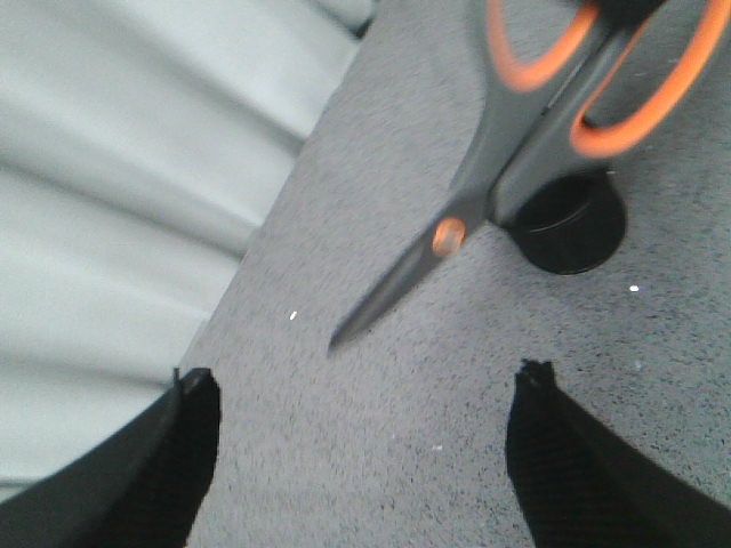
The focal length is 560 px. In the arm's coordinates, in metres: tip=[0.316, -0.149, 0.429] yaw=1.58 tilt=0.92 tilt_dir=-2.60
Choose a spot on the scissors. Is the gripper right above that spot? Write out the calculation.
Scissors: at (537, 145)
Going straight down, the gripper lands at: (619, 473)
Gap right in the image ≈ 0.029 m (as if seen from straight overhead; perspective puts the point's pixel left of the landing spot)
Gap up in the image ≈ 0.089 m
Image right, in the arm's axes = (cos(yaw), sin(yaw)) = (cos(1.58), sin(1.58)) = (-0.009, 1.000)
Image up, in the arm's axes = (-sin(yaw), cos(yaw)) = (-1.000, -0.009)
Move = gap right * image right + gap up * image up = 0.029 * (-0.009, 1.000) + 0.089 * (-1.000, -0.009) = (-0.089, 0.028) m
Goal = tip + move = (0.316, -0.149) + (-0.089, 0.028) = (0.227, -0.121) m
Length of the move = sqrt((-0.089)^2 + 0.028^2) = 0.093 m
Lined up (within 0.02 m)? 0.093 >= 0.02, so no
